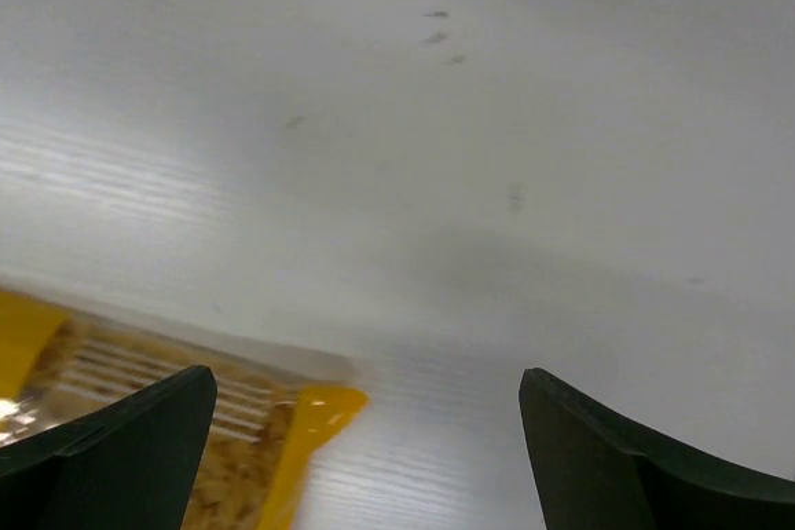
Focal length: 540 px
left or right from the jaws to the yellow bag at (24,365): left
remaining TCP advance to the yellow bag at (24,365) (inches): 1.5
